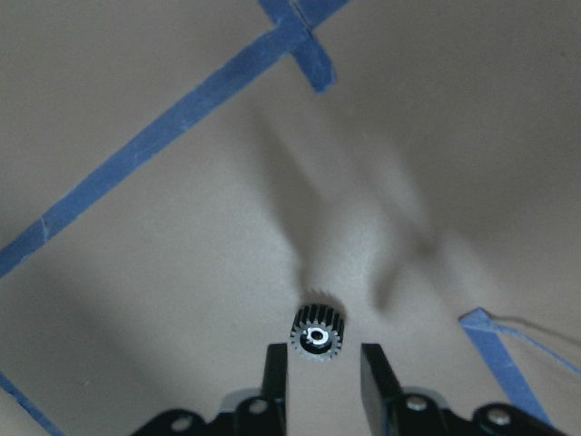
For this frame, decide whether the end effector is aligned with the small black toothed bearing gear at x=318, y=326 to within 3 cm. yes
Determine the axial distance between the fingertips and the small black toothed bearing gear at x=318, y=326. It's 10 mm.
